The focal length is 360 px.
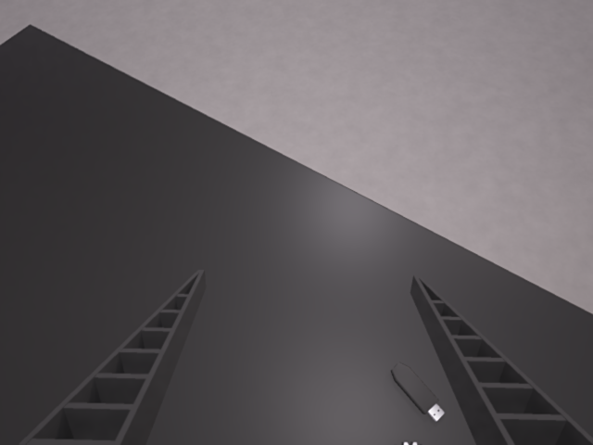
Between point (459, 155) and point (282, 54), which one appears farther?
point (282, 54)

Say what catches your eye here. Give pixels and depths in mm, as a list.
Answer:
- plug [417,390]: 229 mm

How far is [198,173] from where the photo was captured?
12.98 inches

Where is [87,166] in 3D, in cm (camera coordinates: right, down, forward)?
(-19.8, -5.3, 34.5)

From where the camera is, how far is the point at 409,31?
1.767m

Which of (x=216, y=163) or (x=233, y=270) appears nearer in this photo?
(x=233, y=270)

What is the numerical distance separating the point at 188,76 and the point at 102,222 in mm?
1639

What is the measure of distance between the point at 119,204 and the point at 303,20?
73.57 inches

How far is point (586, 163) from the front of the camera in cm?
135.0

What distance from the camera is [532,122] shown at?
1456mm

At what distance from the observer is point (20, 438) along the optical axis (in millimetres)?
241

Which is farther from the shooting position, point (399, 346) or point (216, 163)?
point (216, 163)

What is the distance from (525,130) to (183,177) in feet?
5.048

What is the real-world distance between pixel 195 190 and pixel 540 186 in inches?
55.19

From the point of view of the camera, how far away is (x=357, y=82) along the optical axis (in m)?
1.641

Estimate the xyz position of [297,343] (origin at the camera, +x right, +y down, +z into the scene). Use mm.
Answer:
(1, 85, 254)

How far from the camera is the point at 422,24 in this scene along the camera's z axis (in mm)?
1784

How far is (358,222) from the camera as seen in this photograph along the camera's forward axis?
294 mm
